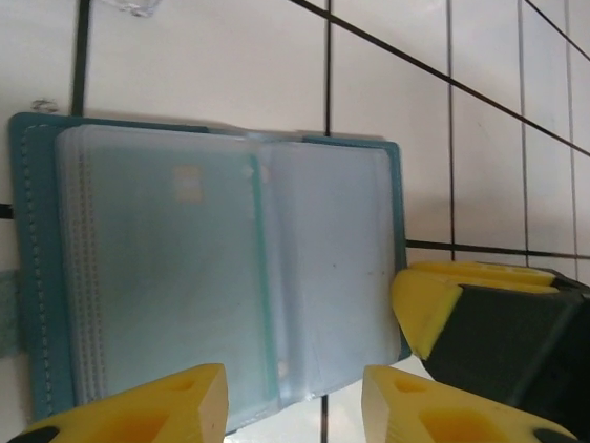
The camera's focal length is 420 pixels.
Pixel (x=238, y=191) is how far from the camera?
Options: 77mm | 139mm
139mm
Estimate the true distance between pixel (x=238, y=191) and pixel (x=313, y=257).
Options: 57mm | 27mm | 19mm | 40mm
40mm
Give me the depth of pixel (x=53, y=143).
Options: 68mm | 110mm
110mm
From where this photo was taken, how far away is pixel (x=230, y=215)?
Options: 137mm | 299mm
137mm
